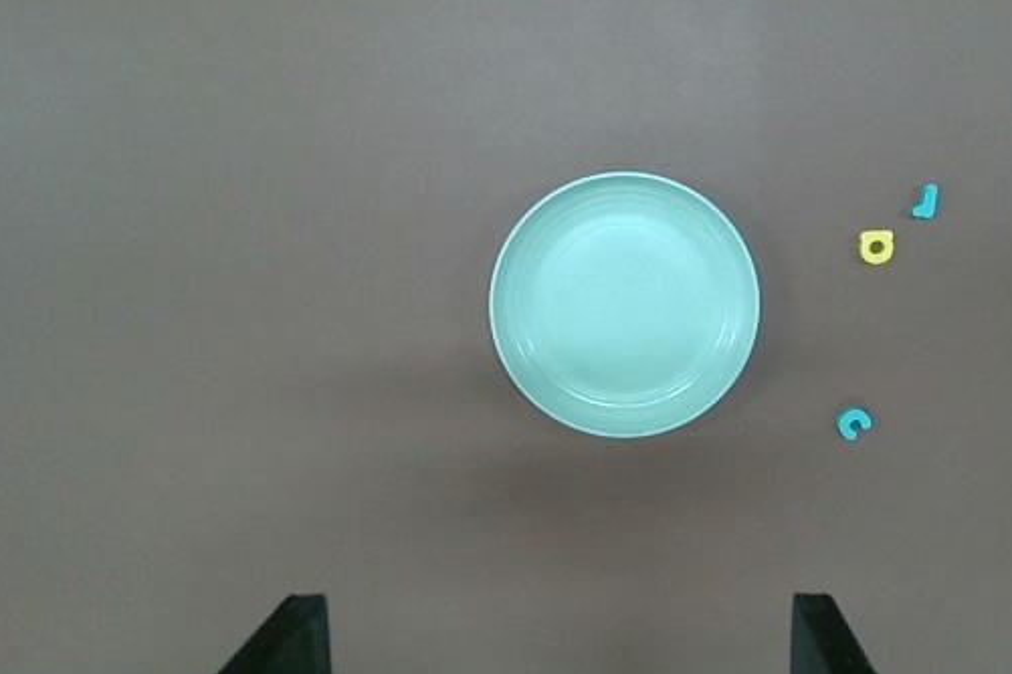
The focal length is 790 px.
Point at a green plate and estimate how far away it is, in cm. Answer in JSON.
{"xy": [627, 285], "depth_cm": 59.1}
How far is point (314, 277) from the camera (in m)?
0.592
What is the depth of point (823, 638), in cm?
13.0
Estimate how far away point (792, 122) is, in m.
0.577
